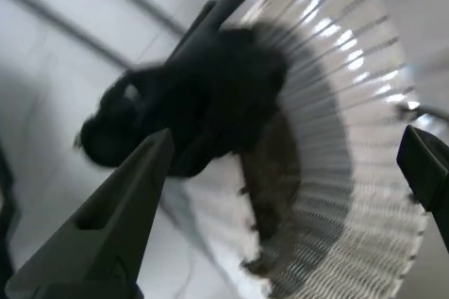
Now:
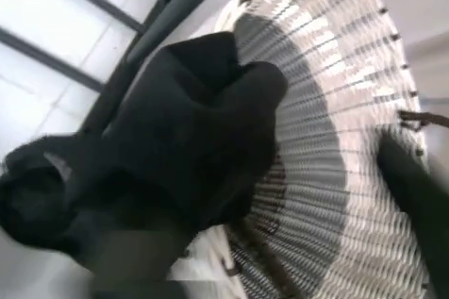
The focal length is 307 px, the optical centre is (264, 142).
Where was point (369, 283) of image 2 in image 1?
[366, 256]
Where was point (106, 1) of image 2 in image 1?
[155, 10]
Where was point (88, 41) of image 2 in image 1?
[138, 42]
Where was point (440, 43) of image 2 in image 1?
out of view
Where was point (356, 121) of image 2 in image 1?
[356, 112]
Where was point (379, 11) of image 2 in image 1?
[374, 18]
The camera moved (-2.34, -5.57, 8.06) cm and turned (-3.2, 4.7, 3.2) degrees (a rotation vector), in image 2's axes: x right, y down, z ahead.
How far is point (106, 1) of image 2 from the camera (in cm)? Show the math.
Match in image 1: (155, 10)
Lens distortion: small
With the camera's turn undone = (155, 10) rotated by (3.2, -4.7, -3.2) degrees = (114, -8)
Parallax in y = -8 - 1 = -9 px, too small to triangulate
Depth by eye ≈ 57.0 cm
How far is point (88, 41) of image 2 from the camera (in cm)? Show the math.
Match in image 1: (138, 42)
Lens distortion: small
With the camera's turn undone = (138, 42) rotated by (3.2, -4.7, -3.2) degrees = (98, 27)
Parallax in y = 27 - 41 = -14 px
Pixels from centre = 27 - 142 = -115 px
Depth = (focal length × move down - pixels from centre × move ahead) / parallax = (307 × (-5.57) - (-115) × 8.06) / (-14) = (-1709.99 - (-926.9)) / (-14) = -783.09 / (-14) = 55.9 cm
